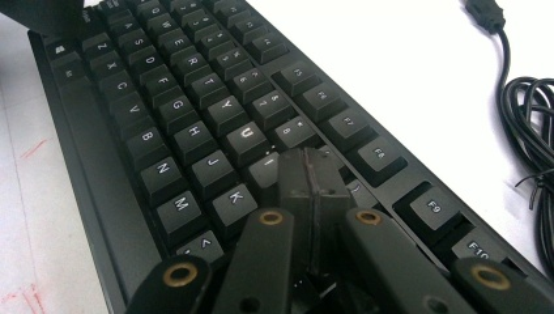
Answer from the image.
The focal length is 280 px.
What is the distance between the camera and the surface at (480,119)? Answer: Approx. 15.2 cm
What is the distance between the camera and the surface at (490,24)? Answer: Approx. 18.6 cm
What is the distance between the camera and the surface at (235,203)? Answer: Approx. 10.7 cm
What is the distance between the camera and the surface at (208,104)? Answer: Approx. 13.6 cm
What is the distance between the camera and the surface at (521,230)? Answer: Approx. 12.1 cm
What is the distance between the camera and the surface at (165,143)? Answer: Approx. 12.6 cm
